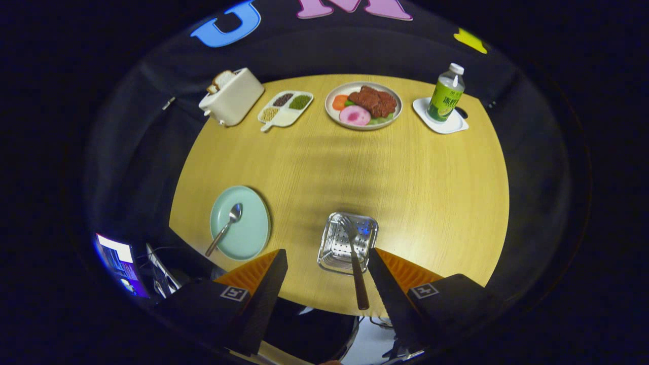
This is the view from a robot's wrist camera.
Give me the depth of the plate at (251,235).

0.346m.

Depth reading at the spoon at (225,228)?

0.354m.

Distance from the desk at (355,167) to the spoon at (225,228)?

0.357m.

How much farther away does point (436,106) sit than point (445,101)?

0.035m.

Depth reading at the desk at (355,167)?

0.343m.

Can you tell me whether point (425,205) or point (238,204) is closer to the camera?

Point (425,205).

